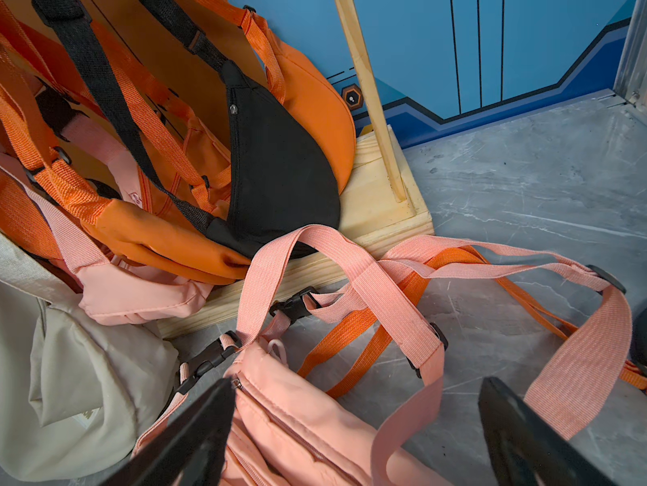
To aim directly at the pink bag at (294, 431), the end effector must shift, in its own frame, down.
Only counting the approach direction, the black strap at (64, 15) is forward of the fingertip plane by 206mm.
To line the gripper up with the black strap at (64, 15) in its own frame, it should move 239mm to the left and 139mm up.
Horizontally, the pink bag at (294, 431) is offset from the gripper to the left.
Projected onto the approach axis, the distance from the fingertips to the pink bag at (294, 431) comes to 67mm.
